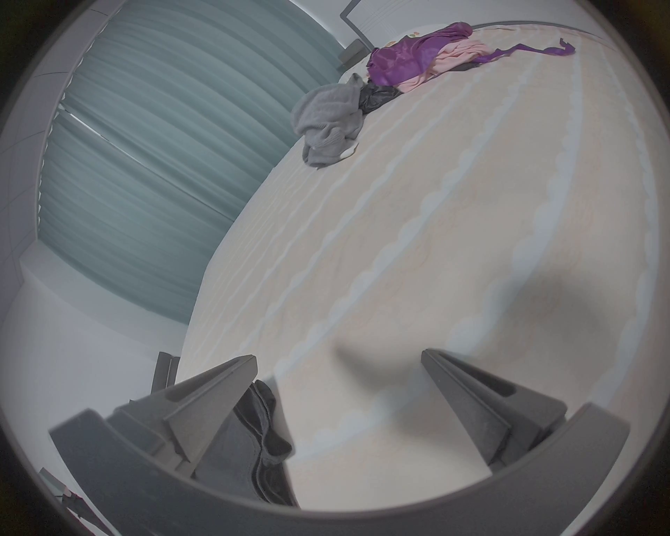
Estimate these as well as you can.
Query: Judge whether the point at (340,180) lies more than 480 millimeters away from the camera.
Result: No.
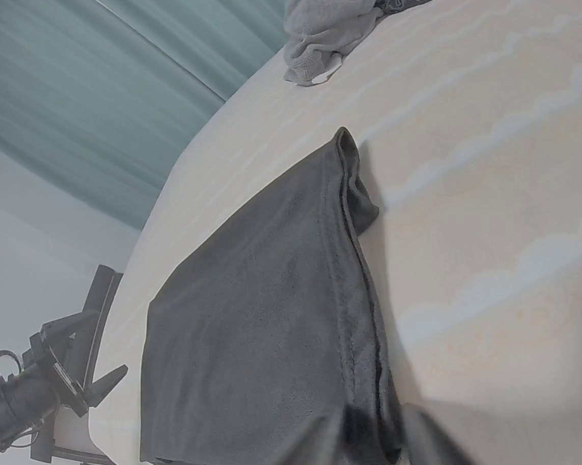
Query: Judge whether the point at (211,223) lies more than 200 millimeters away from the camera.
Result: Yes.
